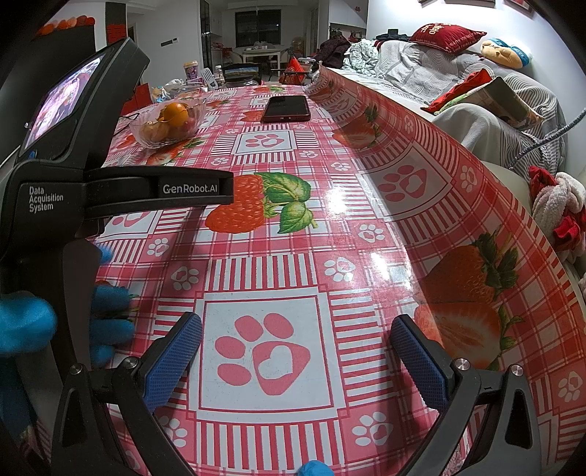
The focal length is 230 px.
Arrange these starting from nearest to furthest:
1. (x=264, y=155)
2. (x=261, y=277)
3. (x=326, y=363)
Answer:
(x=326, y=363), (x=261, y=277), (x=264, y=155)

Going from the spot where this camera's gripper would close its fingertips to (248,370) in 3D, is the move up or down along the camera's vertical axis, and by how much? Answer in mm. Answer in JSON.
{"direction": "down", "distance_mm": 23}

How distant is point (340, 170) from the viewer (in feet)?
0.701

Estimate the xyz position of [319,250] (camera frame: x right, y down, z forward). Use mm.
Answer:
(16, 0, 149)

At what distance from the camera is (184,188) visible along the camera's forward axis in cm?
9.4

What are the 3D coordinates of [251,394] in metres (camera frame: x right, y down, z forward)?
(-0.021, 0.069, 0.091)

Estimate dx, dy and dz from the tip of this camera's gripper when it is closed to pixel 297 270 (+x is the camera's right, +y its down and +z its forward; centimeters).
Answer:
(0.0, -2.4, 0.9)

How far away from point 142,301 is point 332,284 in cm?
12.2

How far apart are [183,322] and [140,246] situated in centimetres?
9.6

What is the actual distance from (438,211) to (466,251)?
41 mm

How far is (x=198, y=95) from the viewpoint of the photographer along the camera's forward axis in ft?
1.631

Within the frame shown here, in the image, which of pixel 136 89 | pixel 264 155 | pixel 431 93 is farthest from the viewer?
pixel 136 89

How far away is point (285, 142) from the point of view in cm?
25.7

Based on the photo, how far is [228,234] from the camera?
15.7 centimetres

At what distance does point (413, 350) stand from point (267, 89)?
2.108 feet

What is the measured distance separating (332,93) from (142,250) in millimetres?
445

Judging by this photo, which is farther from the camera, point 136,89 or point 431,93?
point 136,89

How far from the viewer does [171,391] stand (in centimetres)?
7.0

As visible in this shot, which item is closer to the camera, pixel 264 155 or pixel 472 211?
pixel 472 211

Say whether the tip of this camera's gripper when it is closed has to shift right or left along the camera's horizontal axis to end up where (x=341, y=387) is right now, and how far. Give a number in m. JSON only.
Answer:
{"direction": "right", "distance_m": 0.021}

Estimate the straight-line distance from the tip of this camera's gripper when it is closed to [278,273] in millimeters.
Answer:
26

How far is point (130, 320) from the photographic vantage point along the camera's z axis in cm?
11.1

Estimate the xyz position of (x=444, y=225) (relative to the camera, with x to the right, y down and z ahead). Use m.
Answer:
(0.108, -0.018, 0.139)

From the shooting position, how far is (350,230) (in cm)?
16.0

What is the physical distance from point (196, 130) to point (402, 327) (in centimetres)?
34.4

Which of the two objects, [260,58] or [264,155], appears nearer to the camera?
[264,155]

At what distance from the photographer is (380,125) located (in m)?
0.233
